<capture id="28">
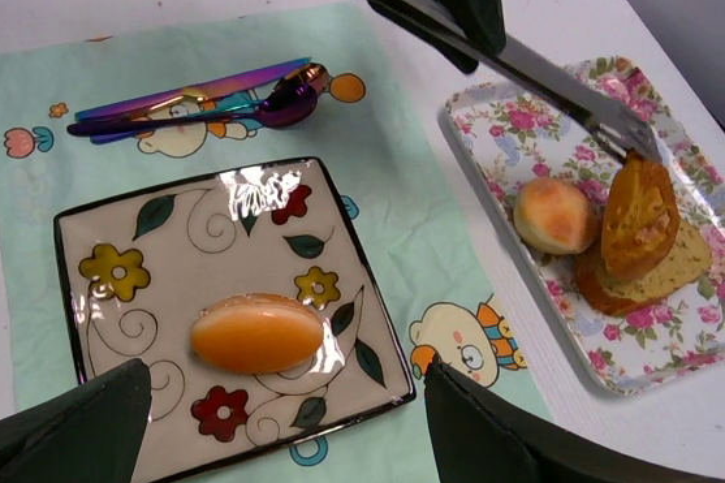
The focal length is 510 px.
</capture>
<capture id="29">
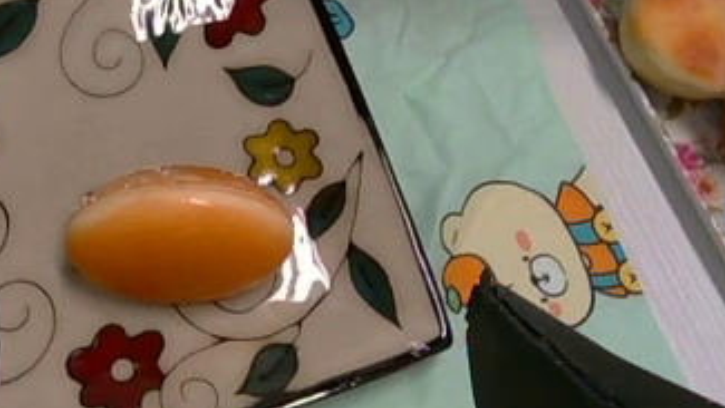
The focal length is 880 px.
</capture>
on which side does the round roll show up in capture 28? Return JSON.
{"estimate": "left"}
